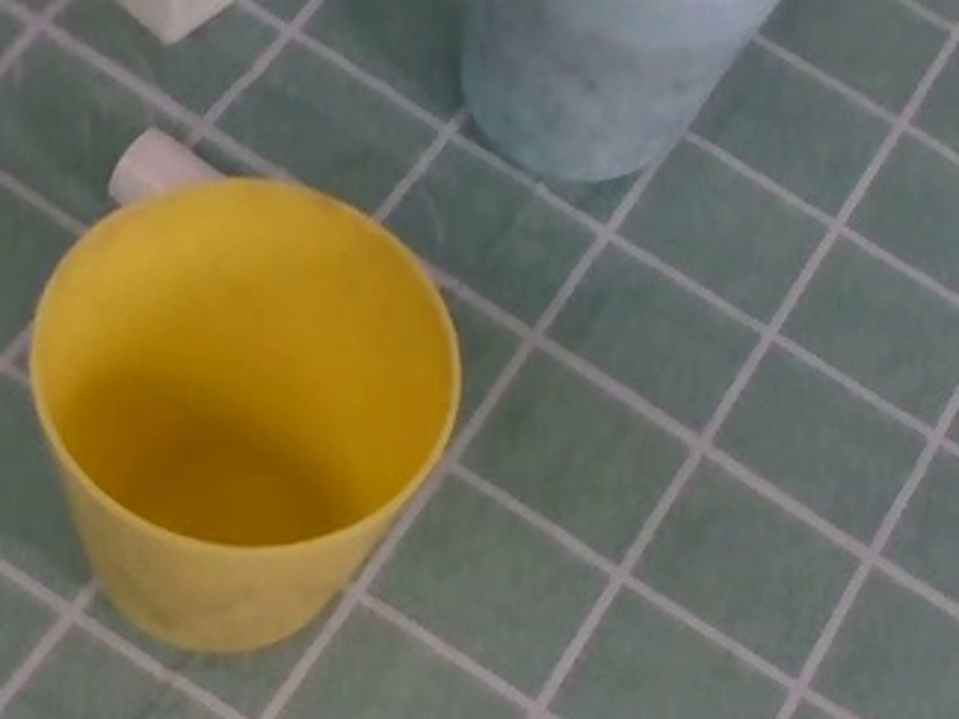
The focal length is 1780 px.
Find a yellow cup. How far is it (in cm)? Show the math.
Location: (247, 362)
Endpoints: (187, 189), (322, 606)
Size in pixels = √((322 - 187)² + (606 - 189)²) = 438 px
Real size ≈ 8.8 cm
Distance from the camera = focal length × real size / size in pixels = 1780 × 8.8 / 438 = 35.8 cm
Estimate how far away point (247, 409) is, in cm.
40.7
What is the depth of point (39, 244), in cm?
42.9
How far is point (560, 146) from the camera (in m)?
0.448
